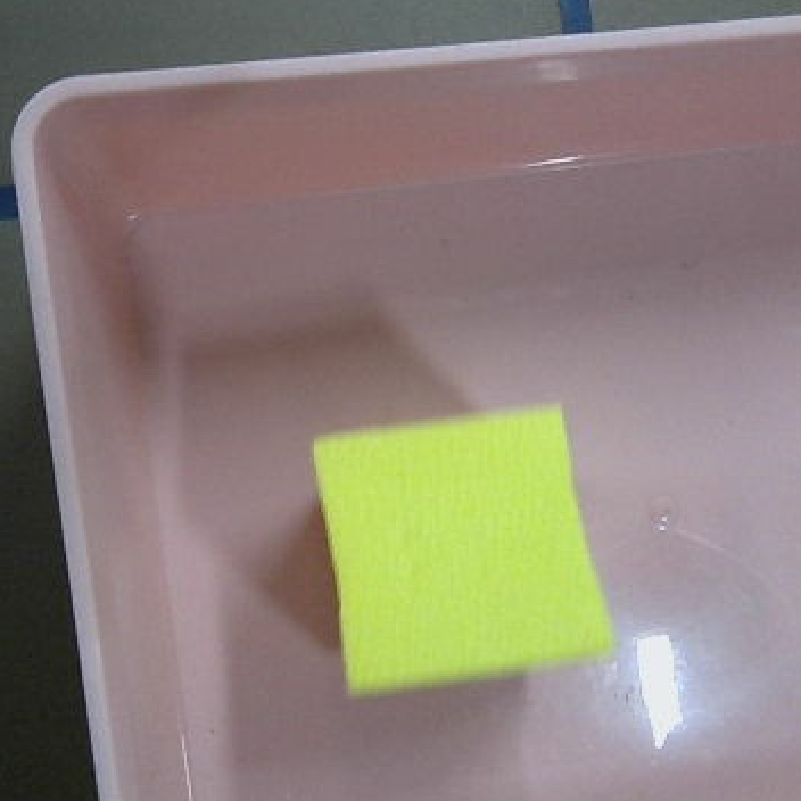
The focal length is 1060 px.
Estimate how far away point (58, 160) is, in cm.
23.3
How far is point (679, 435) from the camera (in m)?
0.330
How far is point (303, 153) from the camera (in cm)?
27.8
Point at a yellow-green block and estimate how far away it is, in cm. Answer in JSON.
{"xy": [456, 533], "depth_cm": 25.7}
